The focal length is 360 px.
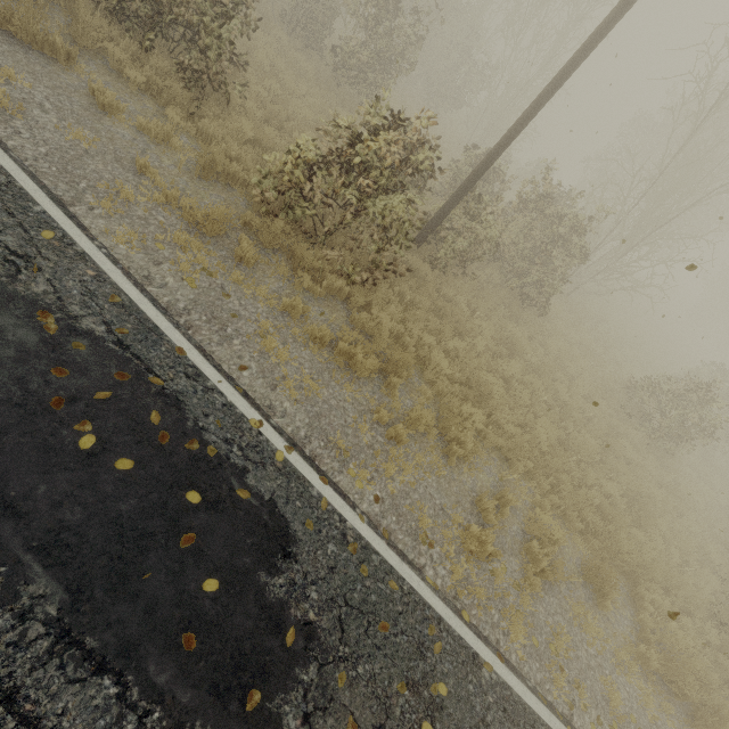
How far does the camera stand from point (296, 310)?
6305mm

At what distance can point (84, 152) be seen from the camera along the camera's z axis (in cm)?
571

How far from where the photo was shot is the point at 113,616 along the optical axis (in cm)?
291

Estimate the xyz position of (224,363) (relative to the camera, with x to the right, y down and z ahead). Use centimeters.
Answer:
(-192, -1, 502)

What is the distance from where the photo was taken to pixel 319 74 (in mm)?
14453

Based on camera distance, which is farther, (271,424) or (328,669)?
(271,424)

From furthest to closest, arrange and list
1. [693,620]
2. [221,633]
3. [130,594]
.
1. [693,620]
2. [221,633]
3. [130,594]

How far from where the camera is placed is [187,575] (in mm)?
3344

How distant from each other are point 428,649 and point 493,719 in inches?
43.9

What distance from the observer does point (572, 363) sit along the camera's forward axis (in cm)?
1234

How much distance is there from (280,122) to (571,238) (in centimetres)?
960

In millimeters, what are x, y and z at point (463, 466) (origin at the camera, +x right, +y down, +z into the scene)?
(1831, 1894, 6773)

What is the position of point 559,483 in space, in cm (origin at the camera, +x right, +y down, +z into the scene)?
(448, 273, 835)

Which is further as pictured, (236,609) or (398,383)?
(398,383)

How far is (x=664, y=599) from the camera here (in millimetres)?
8117

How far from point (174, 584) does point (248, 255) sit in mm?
4850

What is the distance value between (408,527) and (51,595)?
399cm

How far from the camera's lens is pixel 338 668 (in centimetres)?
365

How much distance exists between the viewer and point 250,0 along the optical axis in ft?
26.1

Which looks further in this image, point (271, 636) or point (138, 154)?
point (138, 154)

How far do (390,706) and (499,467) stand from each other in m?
4.70

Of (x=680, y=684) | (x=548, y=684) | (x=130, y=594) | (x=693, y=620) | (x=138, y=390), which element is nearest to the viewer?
(x=130, y=594)

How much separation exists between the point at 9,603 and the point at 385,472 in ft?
13.5
